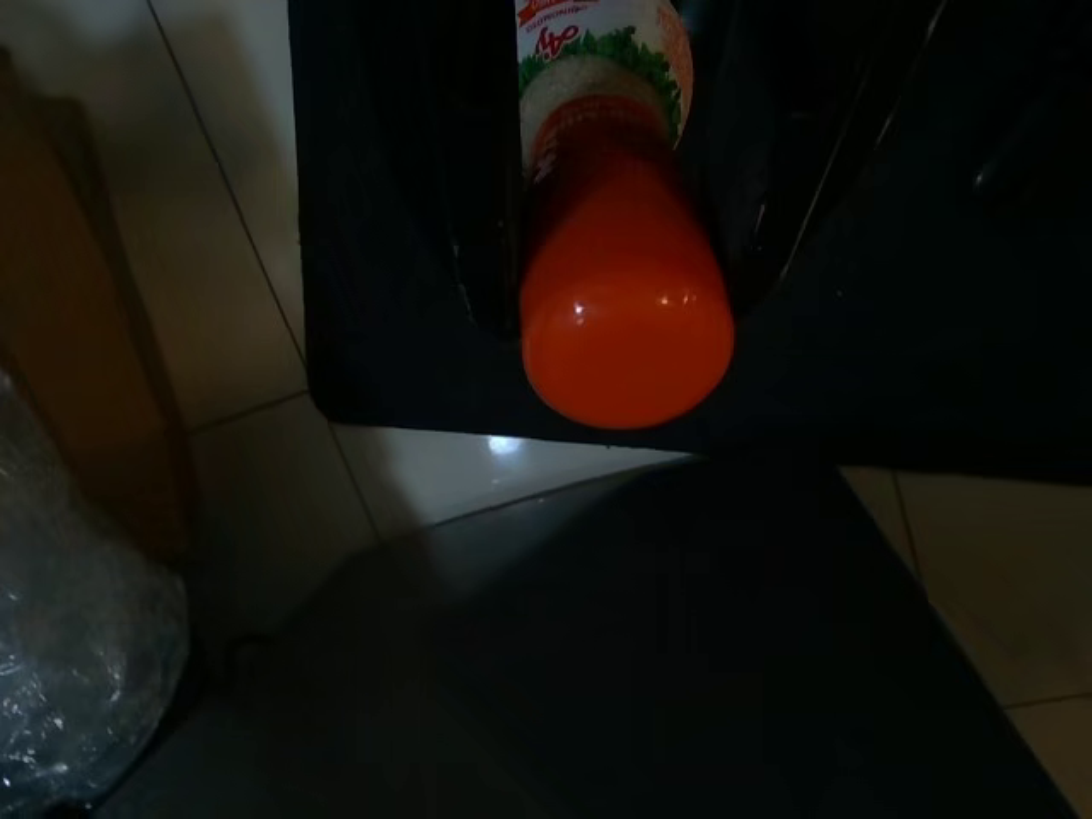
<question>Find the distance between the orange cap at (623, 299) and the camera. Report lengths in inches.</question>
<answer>I'd estimate 2.8 inches.</answer>
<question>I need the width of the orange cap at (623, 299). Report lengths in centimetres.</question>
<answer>The orange cap at (623, 299): about 2.1 centimetres.</answer>
